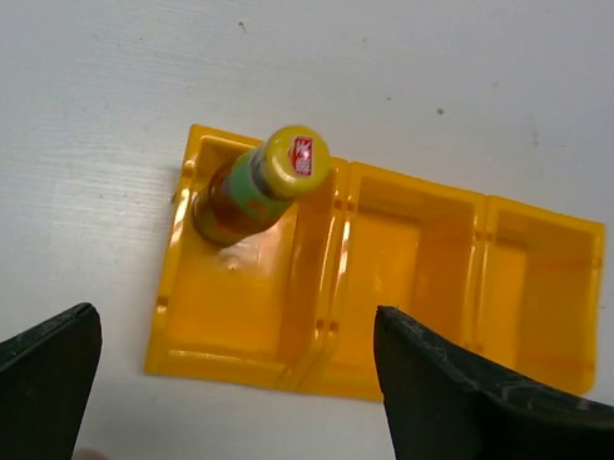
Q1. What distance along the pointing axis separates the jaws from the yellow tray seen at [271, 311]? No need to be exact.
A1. About 15 centimetres.

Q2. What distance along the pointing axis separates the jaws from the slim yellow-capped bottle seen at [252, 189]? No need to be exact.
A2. About 11 centimetres.

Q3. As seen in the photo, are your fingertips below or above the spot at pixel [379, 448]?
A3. Above.

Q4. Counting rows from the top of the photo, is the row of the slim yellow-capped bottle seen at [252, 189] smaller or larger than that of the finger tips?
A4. Smaller.

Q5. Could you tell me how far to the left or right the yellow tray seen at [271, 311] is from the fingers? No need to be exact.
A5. 2 centimetres right.

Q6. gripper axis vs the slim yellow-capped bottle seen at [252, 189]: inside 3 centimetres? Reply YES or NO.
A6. NO.

